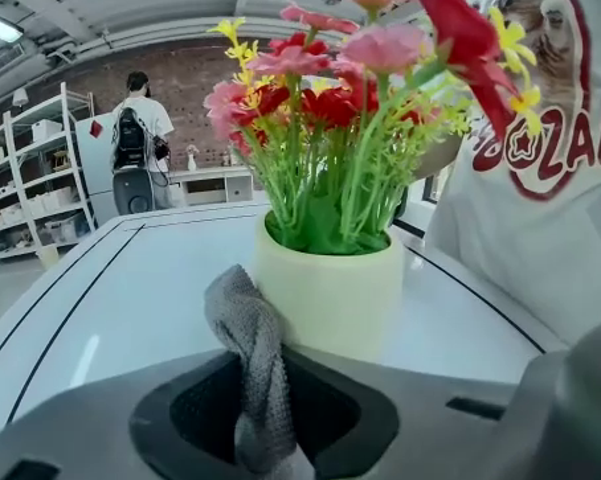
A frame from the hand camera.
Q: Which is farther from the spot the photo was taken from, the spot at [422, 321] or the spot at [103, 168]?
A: the spot at [103, 168]
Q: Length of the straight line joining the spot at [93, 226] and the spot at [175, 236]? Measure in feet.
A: approximately 8.5 feet
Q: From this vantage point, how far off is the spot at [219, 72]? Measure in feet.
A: approximately 7.0 feet
